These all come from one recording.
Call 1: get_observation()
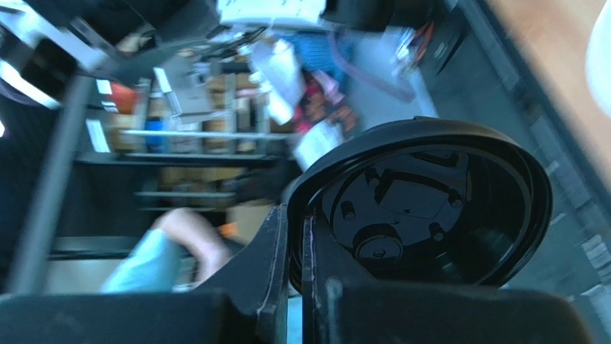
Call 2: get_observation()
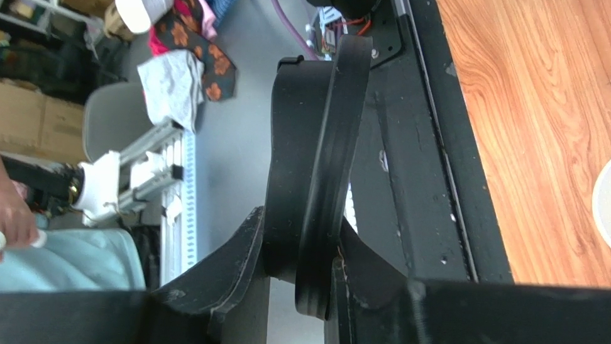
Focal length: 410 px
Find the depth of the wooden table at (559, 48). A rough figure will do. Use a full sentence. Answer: The wooden table at (559, 48) appears at a camera distance of 37 cm.
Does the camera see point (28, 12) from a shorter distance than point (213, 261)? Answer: No
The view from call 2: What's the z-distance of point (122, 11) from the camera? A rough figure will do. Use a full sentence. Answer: The photo places point (122, 11) at a depth of 82 cm.
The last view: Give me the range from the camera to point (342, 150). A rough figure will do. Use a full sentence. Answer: The depth of point (342, 150) is 9 cm.
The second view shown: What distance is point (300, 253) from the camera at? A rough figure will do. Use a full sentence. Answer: From the lens, point (300, 253) is about 10 cm away.
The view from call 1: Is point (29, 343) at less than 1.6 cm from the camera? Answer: No
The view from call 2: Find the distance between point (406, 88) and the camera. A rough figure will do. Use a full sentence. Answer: Looking through the camera, point (406, 88) is about 48 cm away.
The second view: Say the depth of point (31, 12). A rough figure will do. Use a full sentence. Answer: The depth of point (31, 12) is 361 cm.
